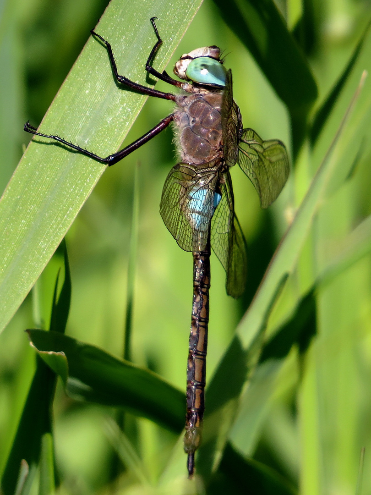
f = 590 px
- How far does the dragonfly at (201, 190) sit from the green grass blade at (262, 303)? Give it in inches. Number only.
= 1
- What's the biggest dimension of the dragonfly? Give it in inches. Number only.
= 3
